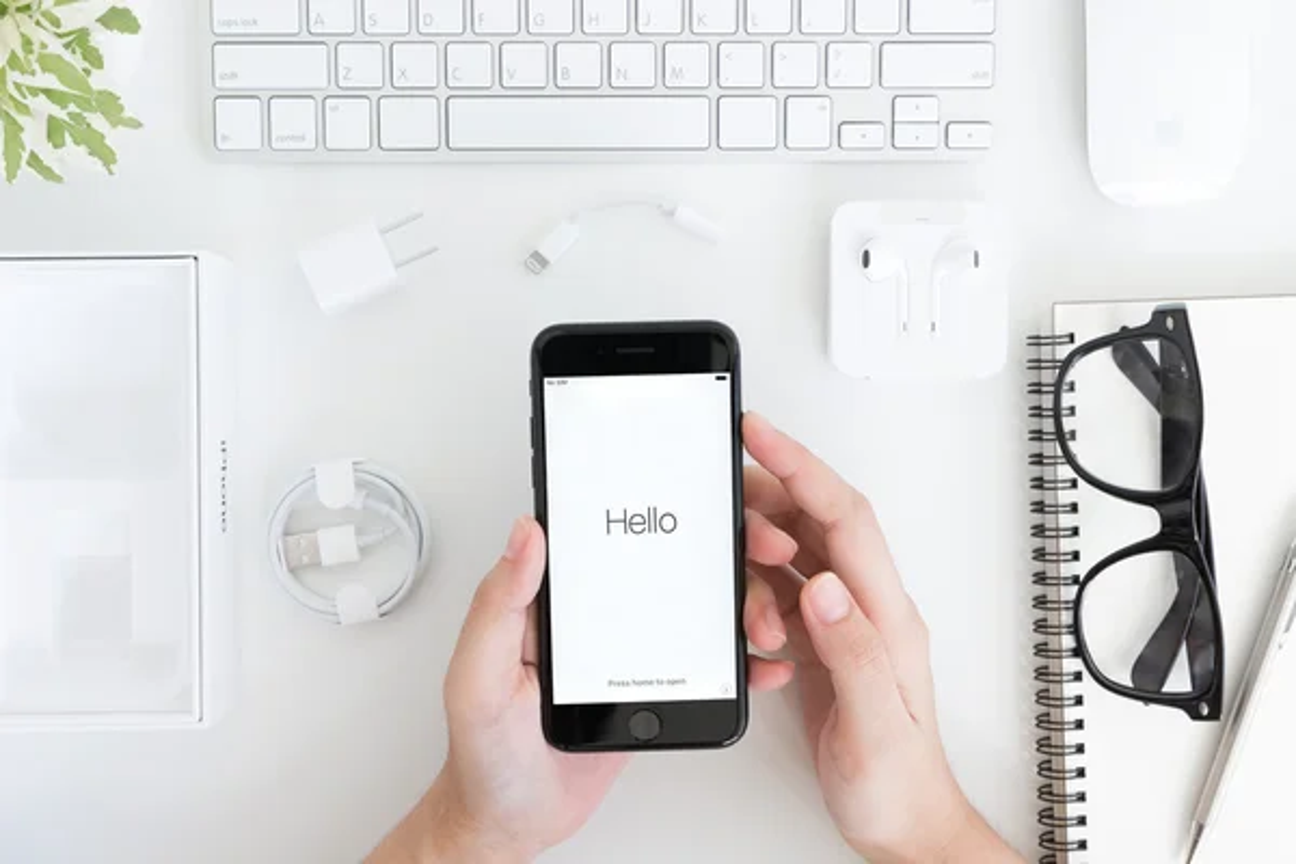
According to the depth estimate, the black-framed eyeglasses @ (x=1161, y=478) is 59cm from the camera.
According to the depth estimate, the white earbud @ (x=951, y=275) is 58cm from the camera.
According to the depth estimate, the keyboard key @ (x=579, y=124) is 59cm from the camera.
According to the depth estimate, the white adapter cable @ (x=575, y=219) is 59cm from the camera.
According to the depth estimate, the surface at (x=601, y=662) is 54cm from the camera.
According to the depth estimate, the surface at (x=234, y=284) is 59cm from the camera.
